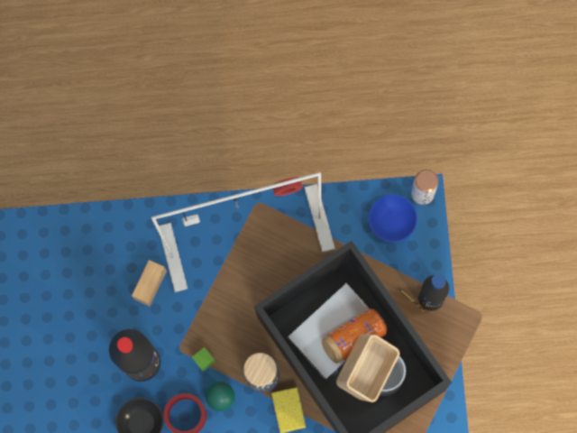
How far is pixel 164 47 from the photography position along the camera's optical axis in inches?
175.27

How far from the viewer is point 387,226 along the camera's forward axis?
3.596 metres

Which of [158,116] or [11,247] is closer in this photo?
[11,247]

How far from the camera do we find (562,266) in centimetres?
429.2

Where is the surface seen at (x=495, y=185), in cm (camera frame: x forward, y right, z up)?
(434.5, 57.9, 8.7)

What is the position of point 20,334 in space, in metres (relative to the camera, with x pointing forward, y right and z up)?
(3.565, -0.616, -0.270)

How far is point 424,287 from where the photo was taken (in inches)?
134.55

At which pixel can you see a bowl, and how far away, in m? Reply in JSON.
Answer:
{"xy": [393, 218], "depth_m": 3.600}

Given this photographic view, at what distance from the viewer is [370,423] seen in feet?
11.487

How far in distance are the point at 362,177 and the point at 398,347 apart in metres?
0.919

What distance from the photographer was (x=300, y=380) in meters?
3.500

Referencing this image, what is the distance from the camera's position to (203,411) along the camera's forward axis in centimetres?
347.1

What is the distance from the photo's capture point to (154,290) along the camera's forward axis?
139.59 inches

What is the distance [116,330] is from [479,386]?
45.18 inches

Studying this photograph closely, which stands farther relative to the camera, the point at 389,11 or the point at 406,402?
the point at 389,11

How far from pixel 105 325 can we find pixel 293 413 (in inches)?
18.85

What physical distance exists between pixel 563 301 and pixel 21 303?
1.539 meters
